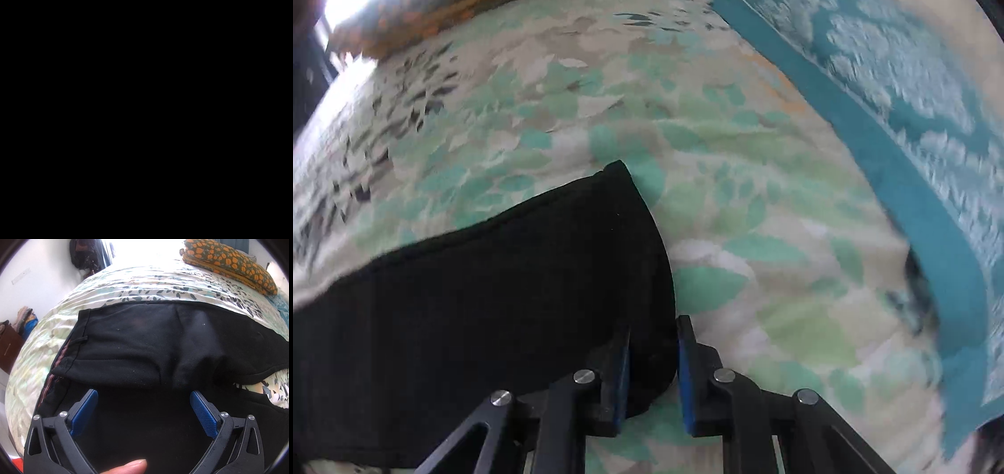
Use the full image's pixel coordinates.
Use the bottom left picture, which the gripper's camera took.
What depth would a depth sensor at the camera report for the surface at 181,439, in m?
0.081 m
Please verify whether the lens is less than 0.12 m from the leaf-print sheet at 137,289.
nope
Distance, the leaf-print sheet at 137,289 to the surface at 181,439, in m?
0.364 m
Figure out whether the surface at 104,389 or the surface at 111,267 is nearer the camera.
the surface at 104,389
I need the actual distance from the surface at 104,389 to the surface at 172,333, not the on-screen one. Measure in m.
0.122 m
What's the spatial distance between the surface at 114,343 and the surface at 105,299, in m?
0.208 m
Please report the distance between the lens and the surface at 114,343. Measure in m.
0.156 m
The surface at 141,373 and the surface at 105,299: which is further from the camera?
the surface at 105,299
